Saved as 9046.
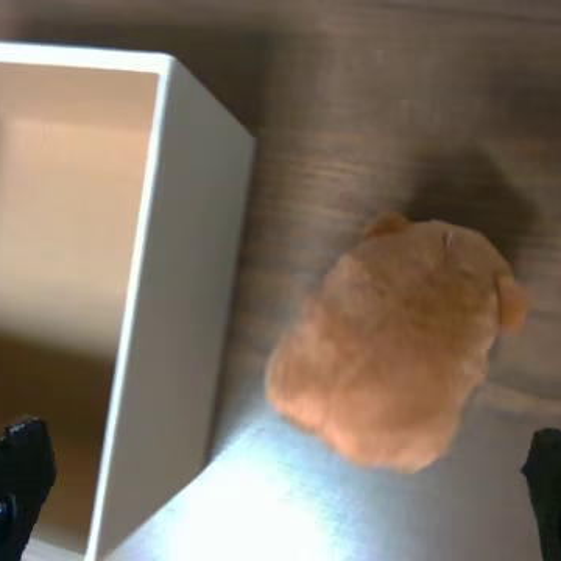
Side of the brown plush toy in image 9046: right.
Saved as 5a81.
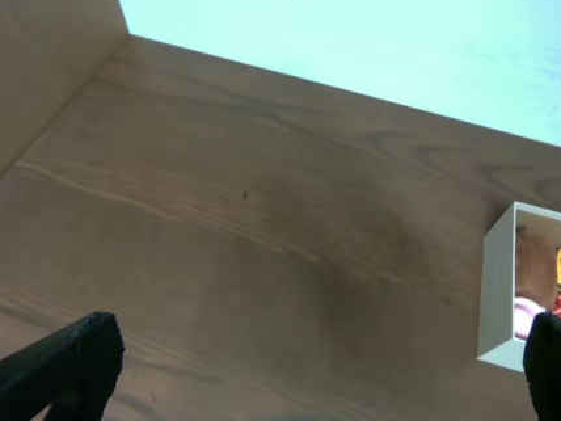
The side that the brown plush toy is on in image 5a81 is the right.
